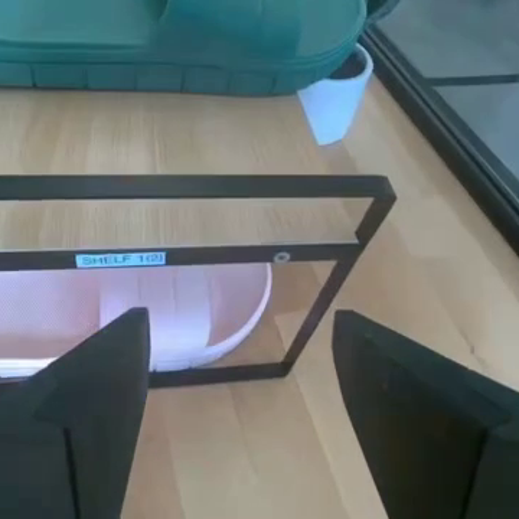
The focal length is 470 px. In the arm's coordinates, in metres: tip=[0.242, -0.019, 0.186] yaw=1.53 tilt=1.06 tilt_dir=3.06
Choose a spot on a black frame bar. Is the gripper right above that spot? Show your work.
Black frame bar: pixel (16, 188)
Spot straight below the gripper: (191, 517)
Gap right in the image: about -0.072 m
Gap up in the image: about 0.061 m
Image right, in the arm's axes = (cos(yaw), sin(yaw)) = (cos(1.53), sin(1.53)) = (0.041, 0.999)
Image up, in the arm's axes = (-sin(yaw), cos(yaw)) = (-0.999, 0.041)
Move = gap right * image right + gap up * image up = -0.072 * (0.041, 0.999) + 0.061 * (-0.999, 0.041) = (-0.064, -0.069) m
Target = tip + move = (0.242, -0.019) + (-0.064, -0.069) = (0.178, -0.088) m
Length of the move = sqrt((-0.064)^2 + (-0.069)^2) = 0.094 m
Lined up (within 0.02 m)? 0.094 >= 0.02, so no
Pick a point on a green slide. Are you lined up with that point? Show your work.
Green slide: pixel (237, 48)
Spot straight below the gripper: (191, 517)
Gap right in the image: about 0.008 m
Gap up in the image: about 0.179 m
Image right, in the arm's axes = (cos(yaw), sin(yaw)) = (cos(1.53), sin(1.53)) = (0.041, 0.999)
Image up, in the arm's axes = (-sin(yaw), cos(yaw)) = (-0.999, 0.041)
Move = gap right * image right + gap up * image up = 0.008 * (0.041, 0.999) + 0.179 * (-0.999, 0.041) = (-0.178, 0.015) m
Target = tip + move = (0.242, -0.019) + (-0.178, 0.015) = (0.064, -0.004) m
Length of the move = sqrt((-0.178)^2 + 0.015^2) = 0.179 m
Lined up (within 0.02 m)? 0.179 >= 0.02, so no
